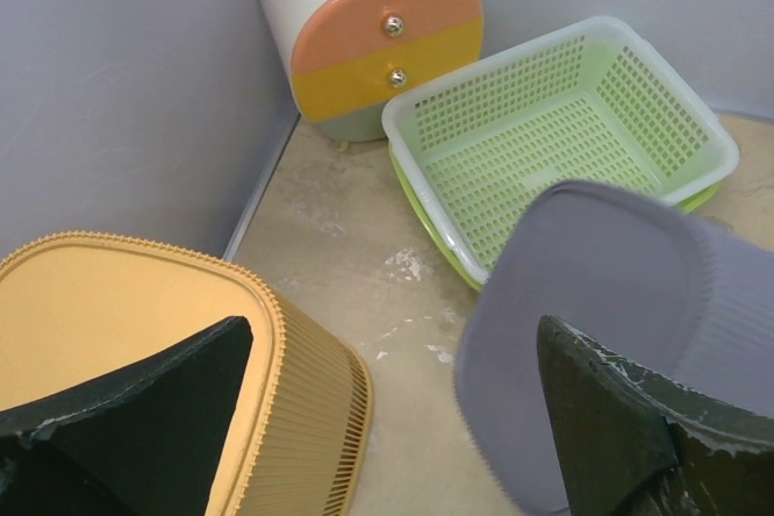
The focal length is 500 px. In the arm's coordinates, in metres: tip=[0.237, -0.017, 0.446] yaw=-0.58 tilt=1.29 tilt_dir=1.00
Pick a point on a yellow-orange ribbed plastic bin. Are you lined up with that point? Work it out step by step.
Yellow-orange ribbed plastic bin: pixel (59, 313)
Going straight down, the gripper lands at: (416, 438)
Offset right in the image ≈ -0.206 m
Offset up in the image ≈ 0.044 m
Image right, in the arm's axes = (cos(yaw), sin(yaw)) = (cos(-0.58), sin(-0.58)) = (0.836, -0.548)
Image up, in the arm's axes = (-sin(yaw), cos(yaw)) = (0.548, 0.836)
Move = offset right × image right + offset up × image up = -0.206 × (0.836, -0.548) + 0.044 × (0.548, 0.836) = (-0.148, 0.150) m
Target = tip + move = (0.237, -0.017) + (-0.148, 0.150) = (0.089, 0.133) m
Length of the move = √((-0.148)² + 0.150²) = 0.211 m
Lined up (within 0.02 m)? 0.211 ≥ 0.02, so no
